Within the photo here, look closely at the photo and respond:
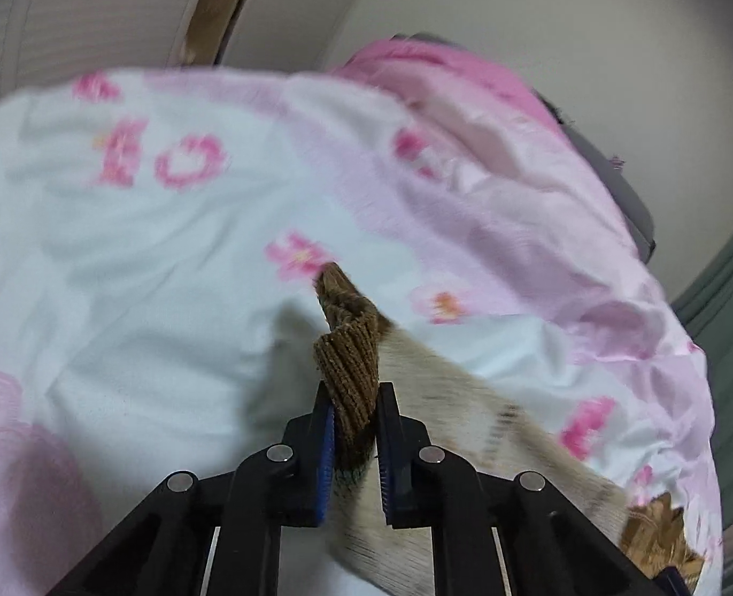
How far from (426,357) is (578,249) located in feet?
0.81

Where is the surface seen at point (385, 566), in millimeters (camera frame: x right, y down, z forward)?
(9, 115, 107)

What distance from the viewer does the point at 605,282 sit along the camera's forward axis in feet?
0.88

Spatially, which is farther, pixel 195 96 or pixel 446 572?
pixel 195 96

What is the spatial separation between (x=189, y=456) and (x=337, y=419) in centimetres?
6.9

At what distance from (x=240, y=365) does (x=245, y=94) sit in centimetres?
32.9

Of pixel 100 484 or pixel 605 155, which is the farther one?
pixel 605 155

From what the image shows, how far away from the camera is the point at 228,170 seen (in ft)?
0.72

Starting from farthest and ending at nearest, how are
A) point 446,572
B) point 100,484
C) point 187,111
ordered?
point 187,111
point 100,484
point 446,572

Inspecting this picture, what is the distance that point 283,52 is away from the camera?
1321 mm

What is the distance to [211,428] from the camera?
122 millimetres

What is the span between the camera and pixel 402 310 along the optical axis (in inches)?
8.38

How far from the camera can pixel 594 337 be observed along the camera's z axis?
0.27m

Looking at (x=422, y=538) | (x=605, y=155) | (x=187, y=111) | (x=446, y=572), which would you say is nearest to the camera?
(x=446, y=572)

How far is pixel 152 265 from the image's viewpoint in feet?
0.49

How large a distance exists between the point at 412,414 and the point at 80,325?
170 mm

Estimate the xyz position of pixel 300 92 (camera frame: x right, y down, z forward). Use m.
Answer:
(-0.082, -0.266, 0.360)

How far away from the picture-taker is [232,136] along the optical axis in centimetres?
24.7

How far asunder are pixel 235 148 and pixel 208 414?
0.21 m

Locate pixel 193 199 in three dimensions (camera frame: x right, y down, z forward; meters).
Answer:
(-0.114, -0.066, 0.190)

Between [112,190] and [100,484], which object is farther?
[112,190]

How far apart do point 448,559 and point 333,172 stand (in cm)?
29.9

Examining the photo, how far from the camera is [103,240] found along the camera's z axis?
0.14 metres
